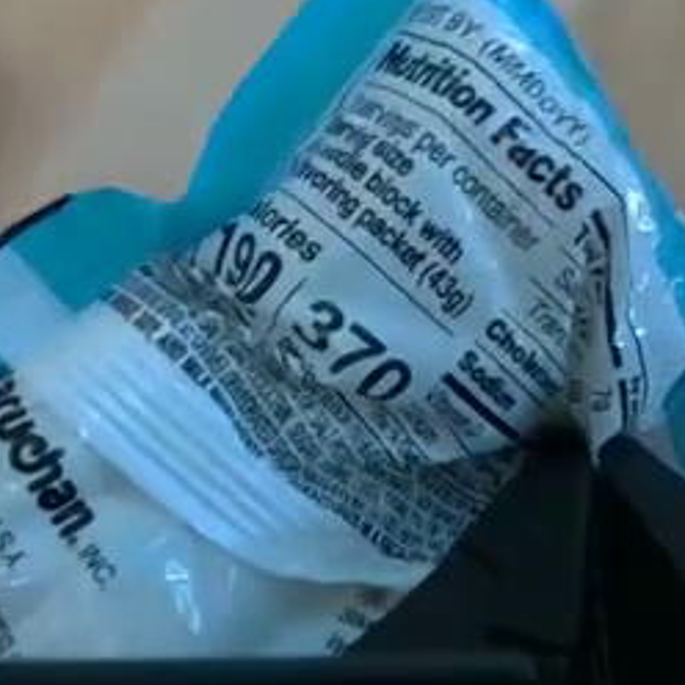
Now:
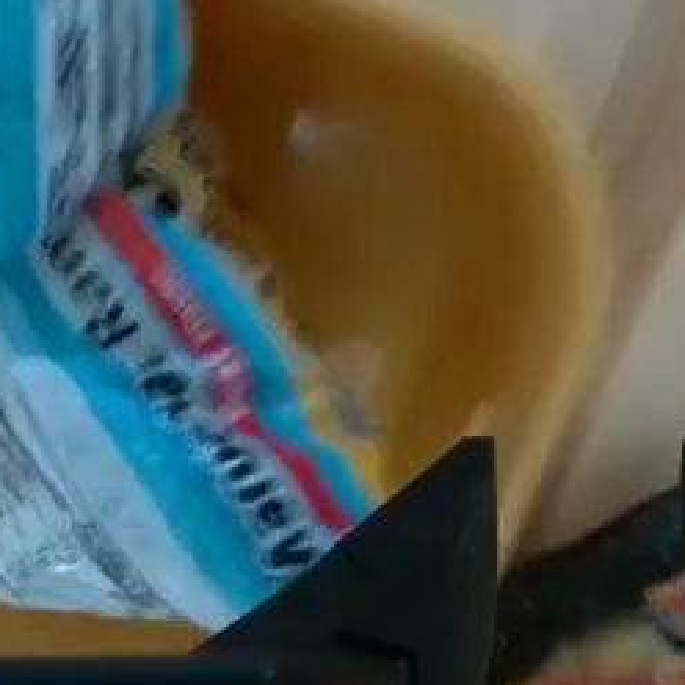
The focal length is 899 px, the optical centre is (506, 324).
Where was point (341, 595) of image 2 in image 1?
on the gripper
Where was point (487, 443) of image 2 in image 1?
on the gripper
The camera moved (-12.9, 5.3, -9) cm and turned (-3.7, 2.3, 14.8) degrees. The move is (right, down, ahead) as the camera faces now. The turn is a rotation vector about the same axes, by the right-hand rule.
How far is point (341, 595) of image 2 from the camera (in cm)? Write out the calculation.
Match in image 1: it moves with the camera, so can't triangulate
Estimated depth ≈ 6.7 cm
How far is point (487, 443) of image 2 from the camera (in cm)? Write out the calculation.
Match in image 1: it moves with the camera, so can't triangulate
Estimated depth ≈ 10.5 cm
